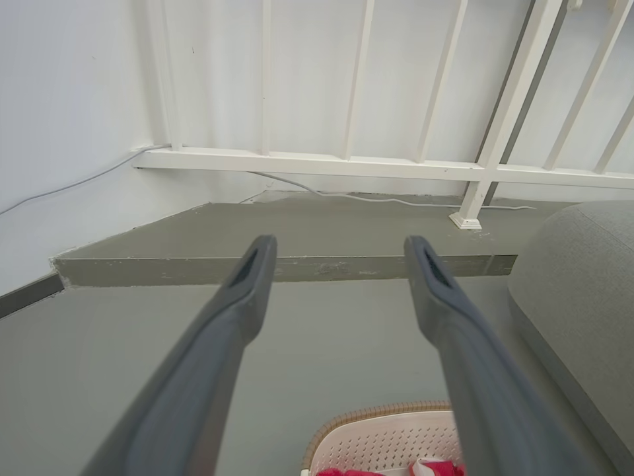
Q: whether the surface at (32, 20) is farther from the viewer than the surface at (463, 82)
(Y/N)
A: N
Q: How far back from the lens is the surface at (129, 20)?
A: ~56.5 centimeters
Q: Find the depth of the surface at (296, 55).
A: ~83.5 centimeters
